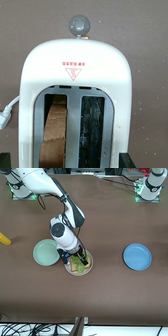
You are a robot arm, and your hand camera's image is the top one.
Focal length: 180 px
* **width (the grey knob @ (79, 24)):** 0.9 inches
* **the grey knob @ (79, 24) compared to the small white plug @ (0, 117), nearer:** the grey knob
